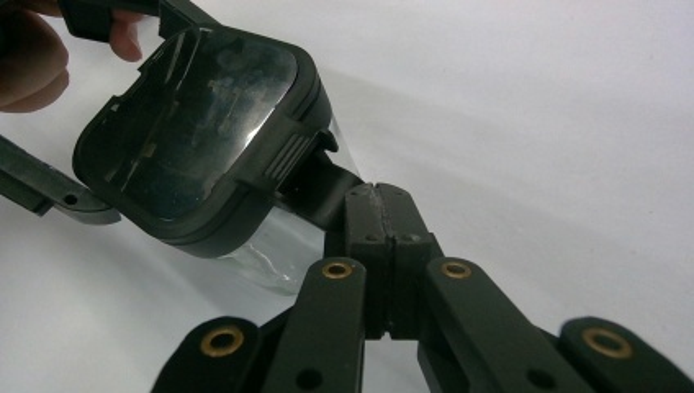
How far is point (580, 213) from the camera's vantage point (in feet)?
0.495

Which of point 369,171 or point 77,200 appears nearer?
point 77,200

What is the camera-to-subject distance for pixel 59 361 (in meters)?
0.190

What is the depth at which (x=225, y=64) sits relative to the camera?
0.386 feet

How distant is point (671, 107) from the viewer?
160 millimetres

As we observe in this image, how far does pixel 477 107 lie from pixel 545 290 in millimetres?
98

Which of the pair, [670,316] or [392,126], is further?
[392,126]

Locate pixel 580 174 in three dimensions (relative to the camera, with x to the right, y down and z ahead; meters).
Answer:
(0.105, -0.010, 0.158)

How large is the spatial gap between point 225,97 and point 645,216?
0.550 feet

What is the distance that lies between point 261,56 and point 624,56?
0.182 meters

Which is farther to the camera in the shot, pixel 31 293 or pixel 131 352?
pixel 31 293

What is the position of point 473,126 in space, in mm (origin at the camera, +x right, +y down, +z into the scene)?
(66, -36, 185)

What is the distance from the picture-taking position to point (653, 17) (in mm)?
184

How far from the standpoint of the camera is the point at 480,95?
19.2cm

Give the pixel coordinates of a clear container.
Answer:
(280, 246)

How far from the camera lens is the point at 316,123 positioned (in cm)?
11.2

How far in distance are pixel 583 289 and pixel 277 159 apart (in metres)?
0.127

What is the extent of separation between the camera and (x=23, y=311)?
0.698 feet
